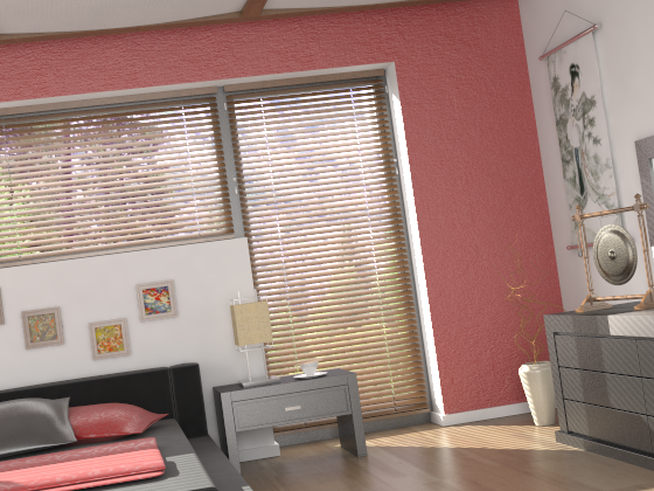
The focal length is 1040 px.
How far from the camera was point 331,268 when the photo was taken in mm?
6022

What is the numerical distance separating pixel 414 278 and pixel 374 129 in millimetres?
913

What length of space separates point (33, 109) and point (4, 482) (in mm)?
2722

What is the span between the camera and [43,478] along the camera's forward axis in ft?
11.7

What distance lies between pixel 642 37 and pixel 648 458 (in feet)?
6.43

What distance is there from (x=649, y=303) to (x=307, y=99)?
2.41 metres

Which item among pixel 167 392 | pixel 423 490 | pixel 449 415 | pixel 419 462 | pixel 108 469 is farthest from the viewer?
pixel 449 415

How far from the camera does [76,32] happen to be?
534 centimetres

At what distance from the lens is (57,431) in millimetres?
4631

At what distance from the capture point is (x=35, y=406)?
4.72m

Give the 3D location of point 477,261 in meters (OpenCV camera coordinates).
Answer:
(0.86, 0.09, 6.03)

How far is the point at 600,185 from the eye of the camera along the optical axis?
5456 mm

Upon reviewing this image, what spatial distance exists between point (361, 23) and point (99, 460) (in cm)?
317

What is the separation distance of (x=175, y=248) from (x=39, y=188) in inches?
35.3

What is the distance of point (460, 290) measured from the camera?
19.7 feet

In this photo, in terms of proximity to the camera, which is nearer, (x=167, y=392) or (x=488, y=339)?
(x=167, y=392)

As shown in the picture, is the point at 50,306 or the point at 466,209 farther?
the point at 466,209

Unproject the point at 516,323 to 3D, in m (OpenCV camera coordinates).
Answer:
(1.09, 0.45, 6.06)

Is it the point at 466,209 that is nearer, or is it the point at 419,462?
the point at 419,462

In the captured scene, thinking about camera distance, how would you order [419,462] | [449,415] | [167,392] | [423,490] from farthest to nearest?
[449,415]
[167,392]
[419,462]
[423,490]

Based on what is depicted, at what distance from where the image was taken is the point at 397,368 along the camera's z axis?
607 centimetres

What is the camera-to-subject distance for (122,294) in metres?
5.50

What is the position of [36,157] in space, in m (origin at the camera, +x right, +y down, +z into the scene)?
(-1.64, -0.50, 5.78)
